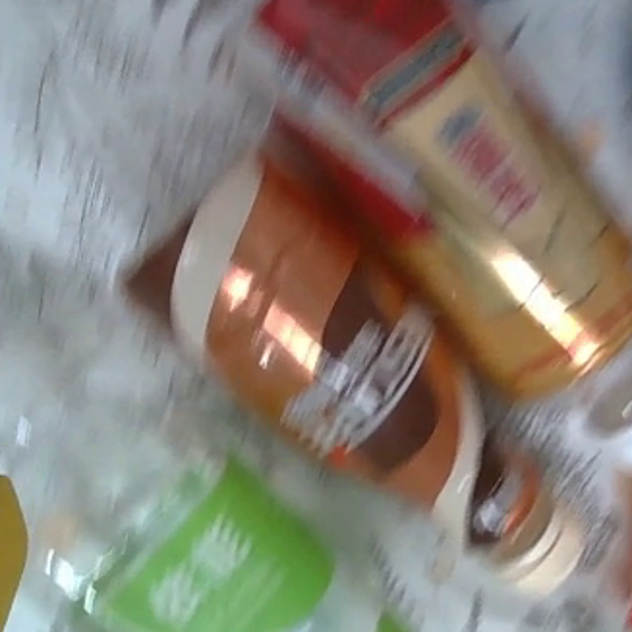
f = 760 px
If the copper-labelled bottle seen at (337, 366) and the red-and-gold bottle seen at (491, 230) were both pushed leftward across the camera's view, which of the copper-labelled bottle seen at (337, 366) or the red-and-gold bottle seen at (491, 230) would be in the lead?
the copper-labelled bottle
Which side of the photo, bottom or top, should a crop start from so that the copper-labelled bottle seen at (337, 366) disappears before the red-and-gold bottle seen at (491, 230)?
bottom
